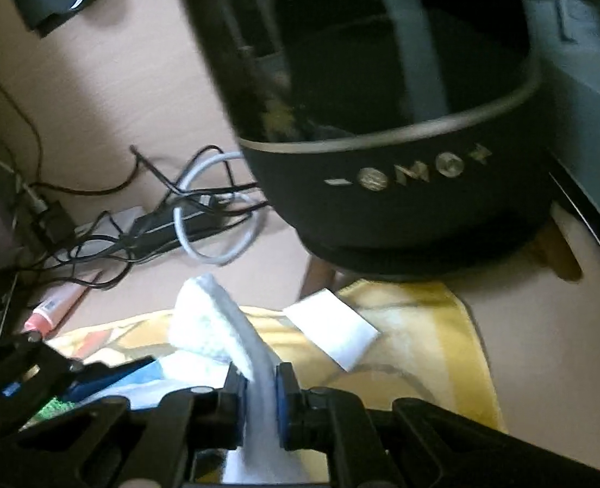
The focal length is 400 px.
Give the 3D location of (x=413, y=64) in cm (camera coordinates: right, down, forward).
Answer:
(5.0, -7.8, 15.8)

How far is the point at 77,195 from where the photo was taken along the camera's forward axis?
50.9 cm

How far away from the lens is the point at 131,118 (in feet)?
1.43

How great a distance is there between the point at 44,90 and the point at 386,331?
0.48 m

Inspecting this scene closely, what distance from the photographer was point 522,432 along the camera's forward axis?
178 mm

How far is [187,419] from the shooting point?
7.7cm

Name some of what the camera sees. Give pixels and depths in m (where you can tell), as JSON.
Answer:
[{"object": "cables", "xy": [170, 215]}, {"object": "tissue", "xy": [214, 319], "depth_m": 0.139}]

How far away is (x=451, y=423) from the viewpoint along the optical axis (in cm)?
7.6

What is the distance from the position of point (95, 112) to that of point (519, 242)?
46.5 cm

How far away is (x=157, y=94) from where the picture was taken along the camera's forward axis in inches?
16.42

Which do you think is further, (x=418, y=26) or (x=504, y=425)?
(x=504, y=425)

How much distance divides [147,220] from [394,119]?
369 mm

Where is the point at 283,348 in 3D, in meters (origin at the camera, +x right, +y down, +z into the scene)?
(-0.011, 0.073, 0.275)

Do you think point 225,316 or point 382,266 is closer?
point 225,316

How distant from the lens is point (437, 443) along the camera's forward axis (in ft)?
0.22

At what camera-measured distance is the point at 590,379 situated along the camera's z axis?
18.3cm

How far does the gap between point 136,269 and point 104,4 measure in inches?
12.35

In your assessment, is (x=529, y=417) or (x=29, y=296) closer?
(x=529, y=417)
